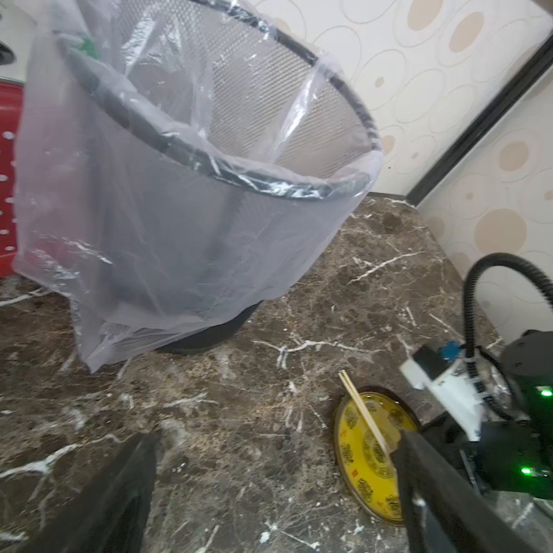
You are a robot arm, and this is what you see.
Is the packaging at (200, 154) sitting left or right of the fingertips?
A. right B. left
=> B. left
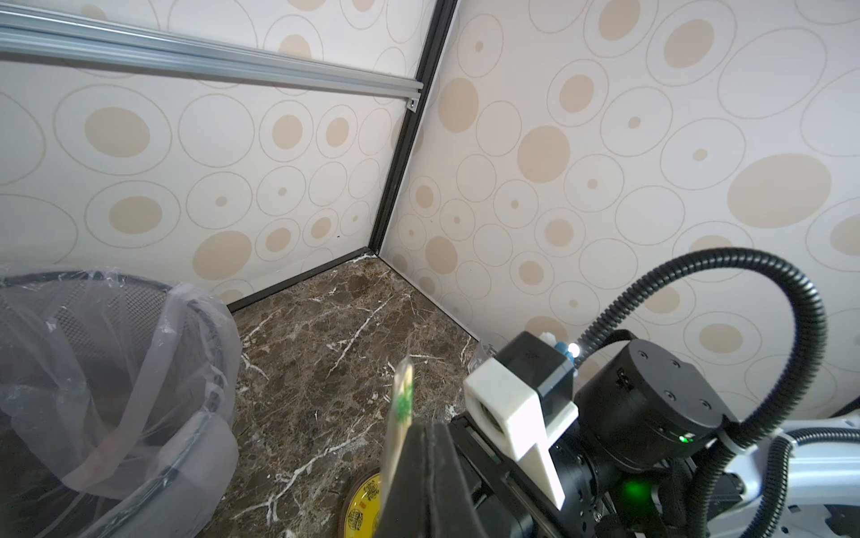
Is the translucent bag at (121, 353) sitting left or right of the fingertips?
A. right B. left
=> B. left
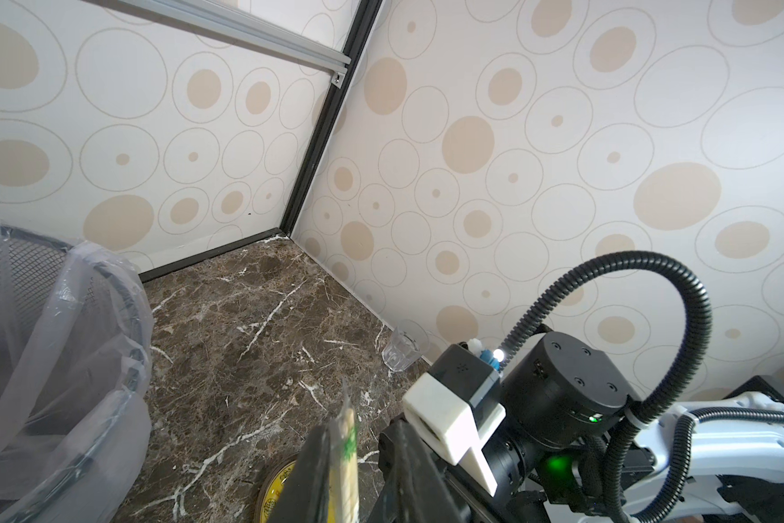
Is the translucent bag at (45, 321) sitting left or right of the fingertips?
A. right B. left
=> B. left
